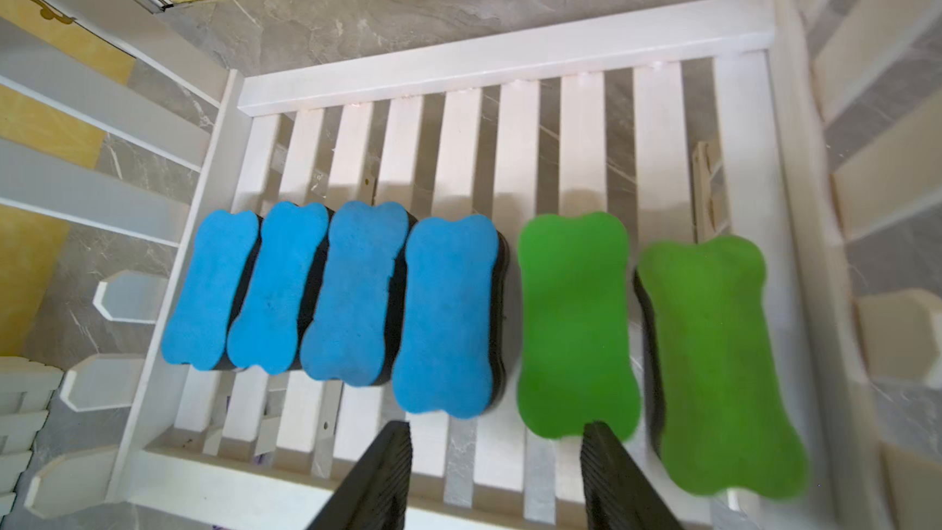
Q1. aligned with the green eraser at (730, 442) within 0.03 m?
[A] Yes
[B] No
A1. [B] No

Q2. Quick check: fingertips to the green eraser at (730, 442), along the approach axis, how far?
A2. 0.006 m

